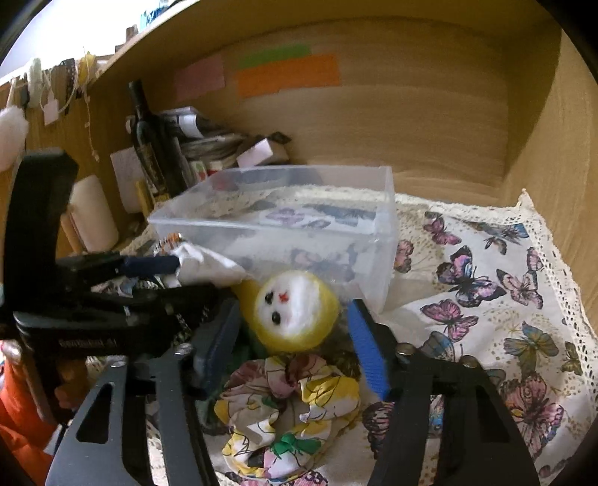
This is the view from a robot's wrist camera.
pixel of the butterfly cloth	(486, 283)
pixel of the floral scrunchie	(292, 407)
depth at the spot at (370, 221) (cm)	30.1
range to the spot at (342, 272) (cm)	17.5
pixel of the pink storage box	No pink storage box in this image
